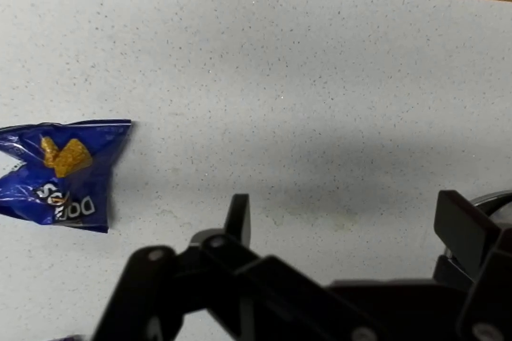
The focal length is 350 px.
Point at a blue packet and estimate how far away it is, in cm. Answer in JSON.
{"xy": [80, 175], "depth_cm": 37.3}
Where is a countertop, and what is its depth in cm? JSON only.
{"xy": [303, 94], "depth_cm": 42.1}
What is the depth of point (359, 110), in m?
0.436
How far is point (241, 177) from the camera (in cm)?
44.9
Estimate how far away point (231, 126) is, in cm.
42.4
